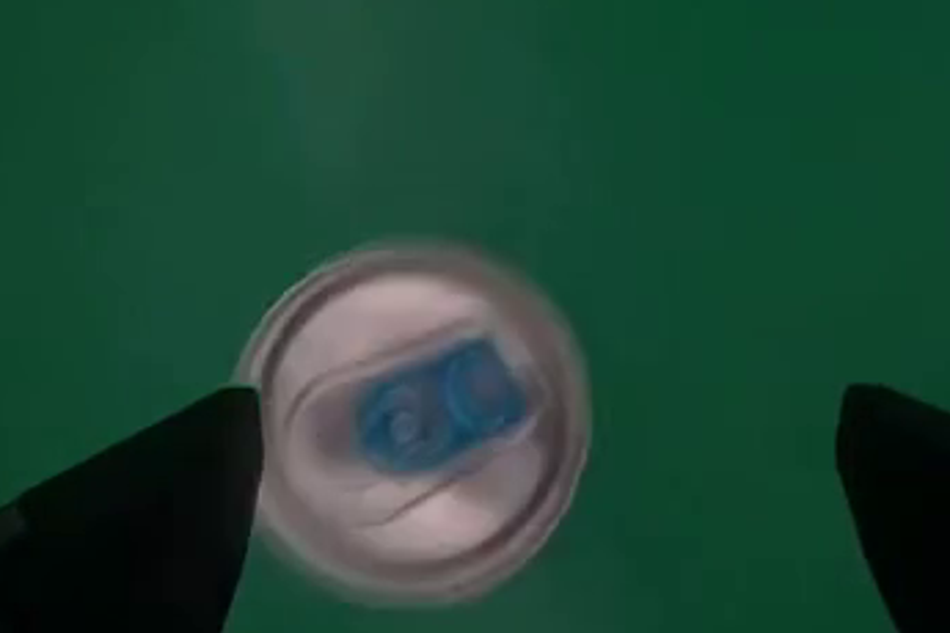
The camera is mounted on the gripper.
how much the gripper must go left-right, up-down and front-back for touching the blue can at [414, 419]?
0.8 in to the left, then 3.2 in down, then 5.4 in forward
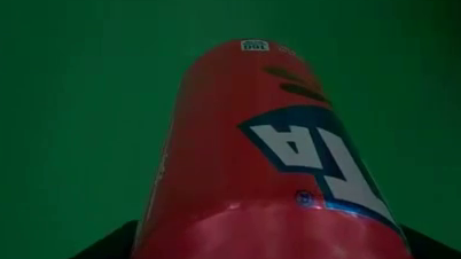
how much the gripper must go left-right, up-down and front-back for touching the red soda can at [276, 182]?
0.1 in to the right, then 1.1 in up, then 1.1 in back
